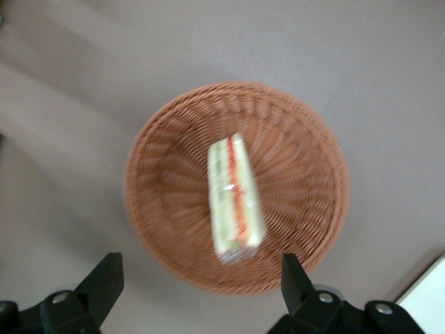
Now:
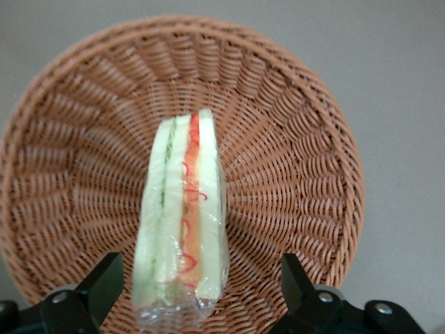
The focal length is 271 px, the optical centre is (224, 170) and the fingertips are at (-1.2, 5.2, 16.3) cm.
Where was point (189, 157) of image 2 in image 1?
[230, 170]
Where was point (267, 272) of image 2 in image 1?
[294, 228]
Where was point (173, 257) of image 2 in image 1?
[232, 228]
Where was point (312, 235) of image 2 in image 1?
[316, 210]
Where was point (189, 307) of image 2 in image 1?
[244, 251]
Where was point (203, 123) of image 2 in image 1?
[236, 143]
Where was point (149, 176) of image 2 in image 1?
[210, 184]
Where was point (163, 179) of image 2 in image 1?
[218, 186]
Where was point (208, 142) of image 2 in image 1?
[241, 158]
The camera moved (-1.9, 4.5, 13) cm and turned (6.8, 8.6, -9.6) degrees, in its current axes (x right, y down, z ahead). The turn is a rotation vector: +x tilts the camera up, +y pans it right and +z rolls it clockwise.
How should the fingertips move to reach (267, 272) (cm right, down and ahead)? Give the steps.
Match in image 1: (294, 228)
Lens distortion: small
Without the rotation = (294, 228) rotated by (-6.8, -8.6, 9.6) degrees = (240, 268)
Disparity in x = 240 - 267 = -27 px
Pixels from centre = 240 - 224 = 16 px
Depth = (focal length * move right - pixels from centre * move ahead) / disparity = (271 * (-1.9) - 16 * 13) / (-27) = (-514.9 - 208) / (-27) = -722.9 / (-27) = 26.8 cm
Right of the camera = (x - centre x) * depth / focal length = (267 - 224) * 26.8 / 271 = 4.3 cm
Down from the camera = (y - centre y) * depth / focal length = (272 - 170) * 26.8 / 271 = 10.1 cm
Offset = (right, down, depth) - fingertips = (4.3, 10.1, 26.8) - (-1.2, 5.2, 16.3) = (5.5, 4.9, 10.5) cm
Between the fingers? no
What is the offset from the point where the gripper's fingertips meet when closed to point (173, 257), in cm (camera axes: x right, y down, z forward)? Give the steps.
Match in image 1: (232, 228)
Lens distortion: small
Without the rotation = (232, 228) rotated by (-6.8, -8.6, 9.6) degrees = (178, 260)
Disparity in x = 178 - 173 = 5 px, too small to triangulate
Depth ~ 14.7 cm
Right of the camera = (x - centre x) * depth / focal length = (173 - 224) * 14.7 / 271 = -2.8 cm
Down from the camera = (y - centre y) * depth / focal length = (257 - 170) * 14.7 / 271 = 4.7 cm
Offset = (right, down, depth) - fingertips = (-2.8, 4.7, 14.7) - (-1.2, 5.2, 16.3) = (-1.6, -0.5, -1.6) cm
Between the fingers? yes
